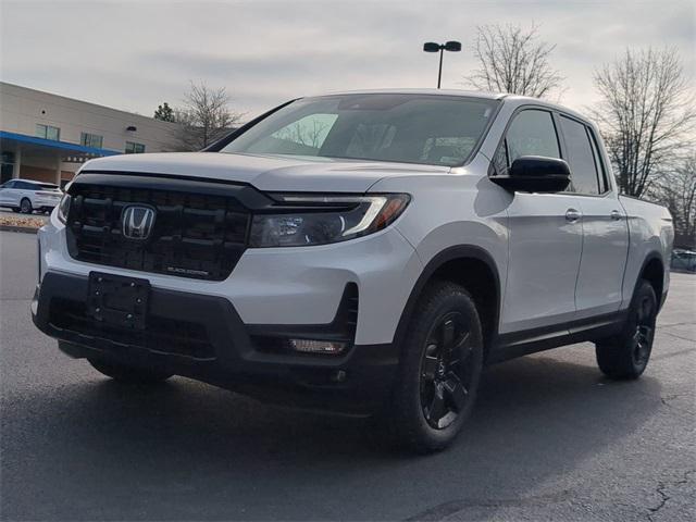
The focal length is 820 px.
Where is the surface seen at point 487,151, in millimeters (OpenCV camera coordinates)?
(796, -622, 4652)

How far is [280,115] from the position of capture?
18.5 ft

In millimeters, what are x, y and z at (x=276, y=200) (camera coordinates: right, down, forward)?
(-311, -263, 3562)

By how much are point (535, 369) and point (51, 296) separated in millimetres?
4458

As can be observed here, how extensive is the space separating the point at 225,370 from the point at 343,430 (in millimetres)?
1204

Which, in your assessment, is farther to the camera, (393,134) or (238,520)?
(393,134)

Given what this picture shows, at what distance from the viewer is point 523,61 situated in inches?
1287

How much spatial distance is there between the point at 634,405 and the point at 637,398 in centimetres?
26

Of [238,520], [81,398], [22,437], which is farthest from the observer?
[81,398]

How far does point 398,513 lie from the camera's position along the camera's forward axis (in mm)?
3381

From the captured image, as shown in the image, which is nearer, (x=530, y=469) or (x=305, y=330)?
(x=305, y=330)

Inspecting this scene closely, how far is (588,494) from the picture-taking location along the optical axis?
3.86 metres

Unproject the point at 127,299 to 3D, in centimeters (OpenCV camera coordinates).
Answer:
(-98, 17, 362)

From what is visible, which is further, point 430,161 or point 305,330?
point 430,161

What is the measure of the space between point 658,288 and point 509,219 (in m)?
3.17

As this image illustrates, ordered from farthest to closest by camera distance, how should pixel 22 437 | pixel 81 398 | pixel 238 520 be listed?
pixel 81 398, pixel 22 437, pixel 238 520

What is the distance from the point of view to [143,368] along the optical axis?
12.1 ft

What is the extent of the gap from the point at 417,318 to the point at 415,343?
0.12m

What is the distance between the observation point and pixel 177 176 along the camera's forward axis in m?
3.72

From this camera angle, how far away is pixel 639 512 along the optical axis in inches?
145

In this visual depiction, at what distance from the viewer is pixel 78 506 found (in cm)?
321

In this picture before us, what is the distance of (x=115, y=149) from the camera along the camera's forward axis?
5947 centimetres

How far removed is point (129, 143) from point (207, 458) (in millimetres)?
60336
